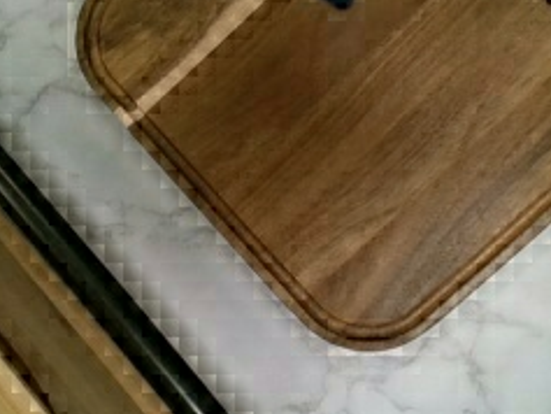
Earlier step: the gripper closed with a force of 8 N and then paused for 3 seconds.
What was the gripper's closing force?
8 N
Can you tell if point (514, 101) is more than 0.89 m away from the camera? Return a boolean.
false
Camera-to-point (96, 282) range?
0.388 m
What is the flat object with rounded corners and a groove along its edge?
It is a cutting board.
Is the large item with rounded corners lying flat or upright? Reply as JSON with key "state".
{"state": "flat"}
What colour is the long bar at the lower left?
The long bar is black.
Please verify whether the lens is less than 0.74 m from the cutting board at pixel (412, 129). Return a boolean.
true
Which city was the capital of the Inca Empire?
Cusco was the capital of the Inca Empire.
what depth is point (80, 408) at
0.389 m
